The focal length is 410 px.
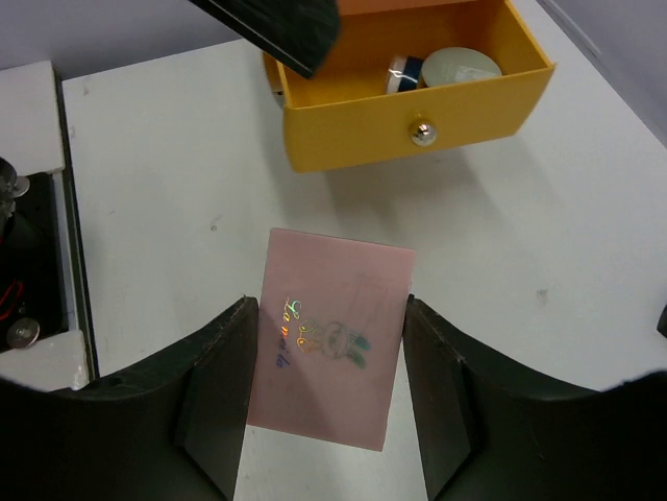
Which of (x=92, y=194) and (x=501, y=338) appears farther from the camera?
(x=92, y=194)

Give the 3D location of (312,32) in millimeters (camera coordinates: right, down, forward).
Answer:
(-8, -92, 175)

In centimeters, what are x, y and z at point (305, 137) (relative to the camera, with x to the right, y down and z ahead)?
(-1.9, -8.8, 32.5)

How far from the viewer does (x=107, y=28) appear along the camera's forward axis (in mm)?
551

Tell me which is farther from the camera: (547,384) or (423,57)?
(423,57)

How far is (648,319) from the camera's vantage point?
41.4cm

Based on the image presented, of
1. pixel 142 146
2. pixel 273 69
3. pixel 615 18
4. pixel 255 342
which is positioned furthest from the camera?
pixel 615 18

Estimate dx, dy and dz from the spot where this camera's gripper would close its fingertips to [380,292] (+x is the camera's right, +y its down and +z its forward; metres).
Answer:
(0.017, -0.006, -0.008)

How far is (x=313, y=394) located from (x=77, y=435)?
10.0cm

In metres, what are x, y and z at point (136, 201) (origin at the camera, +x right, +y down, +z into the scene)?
(-0.219, -0.053, 0.461)

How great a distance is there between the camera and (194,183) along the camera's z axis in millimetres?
474

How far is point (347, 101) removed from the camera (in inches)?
11.90

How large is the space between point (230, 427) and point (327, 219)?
359mm

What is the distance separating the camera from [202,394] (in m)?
0.085

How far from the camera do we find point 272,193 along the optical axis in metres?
0.470

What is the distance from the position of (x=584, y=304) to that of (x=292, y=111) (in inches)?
13.84

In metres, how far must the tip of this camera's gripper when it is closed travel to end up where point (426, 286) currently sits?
0.294

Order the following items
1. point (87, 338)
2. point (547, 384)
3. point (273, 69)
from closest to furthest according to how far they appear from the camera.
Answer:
point (547, 384) < point (273, 69) < point (87, 338)

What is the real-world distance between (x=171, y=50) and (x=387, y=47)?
1.184 ft

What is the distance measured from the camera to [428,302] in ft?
1.371

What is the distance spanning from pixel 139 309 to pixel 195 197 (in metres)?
0.137

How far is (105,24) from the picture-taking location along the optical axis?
545 millimetres

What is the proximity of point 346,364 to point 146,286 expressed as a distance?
339 mm

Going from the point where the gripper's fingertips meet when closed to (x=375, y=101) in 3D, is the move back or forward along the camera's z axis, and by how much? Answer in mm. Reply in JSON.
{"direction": "forward", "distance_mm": 159}

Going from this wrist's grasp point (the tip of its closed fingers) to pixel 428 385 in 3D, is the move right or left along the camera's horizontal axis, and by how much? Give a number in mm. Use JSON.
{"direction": "right", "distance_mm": 25}

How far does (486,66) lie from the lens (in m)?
0.384

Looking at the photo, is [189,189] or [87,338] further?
[189,189]
